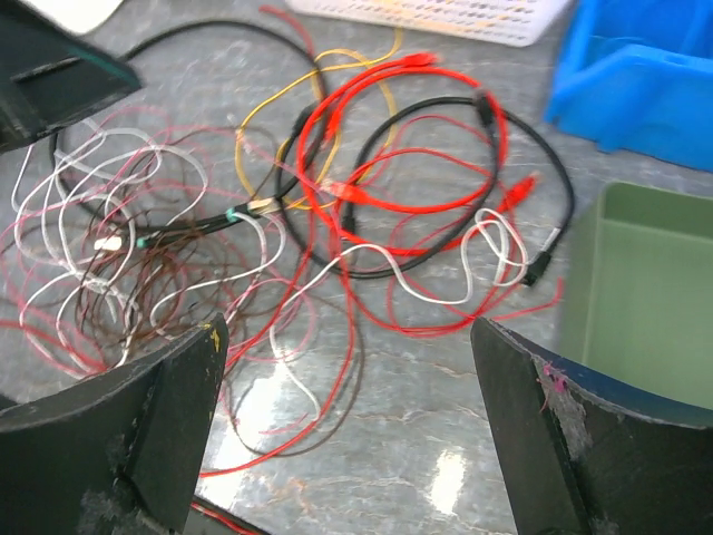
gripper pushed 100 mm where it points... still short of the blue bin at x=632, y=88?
yes

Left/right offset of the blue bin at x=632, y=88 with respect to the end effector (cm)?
22.1 cm right

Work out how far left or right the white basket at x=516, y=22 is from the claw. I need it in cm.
16.0 cm right

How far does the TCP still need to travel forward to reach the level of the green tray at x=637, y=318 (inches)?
4.6 in

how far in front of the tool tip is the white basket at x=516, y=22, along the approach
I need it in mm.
365 mm

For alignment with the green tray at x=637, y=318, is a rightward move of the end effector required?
yes

